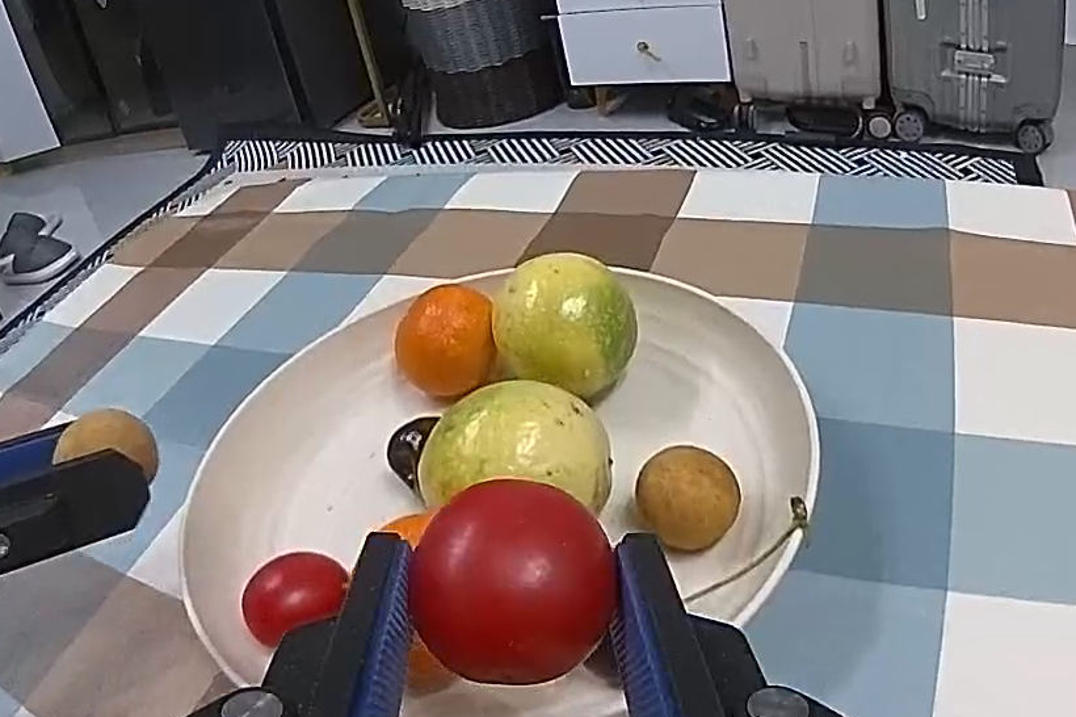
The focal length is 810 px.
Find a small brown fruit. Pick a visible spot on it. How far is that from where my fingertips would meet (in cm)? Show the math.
Where the fingertips would meet: at (517, 586), depth ≈ 12.9 cm
Small brown fruit: at (685, 495), depth ≈ 20.6 cm
Ahead = object depth - fingertip depth = 20.6 - 12.9 = 7.7 cm
Right of the fingertips ≈ 4.5 cm
Down from the fingertips ≈ -0.2 cm
Total distance = sqrt(ahead^2 + right^2 + down^2) = sqrt(7.7^2 + 4.5^2 + (-0.2)^2) = 8.9 cm
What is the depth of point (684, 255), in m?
0.35
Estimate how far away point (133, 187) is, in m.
2.16
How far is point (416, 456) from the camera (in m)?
0.24
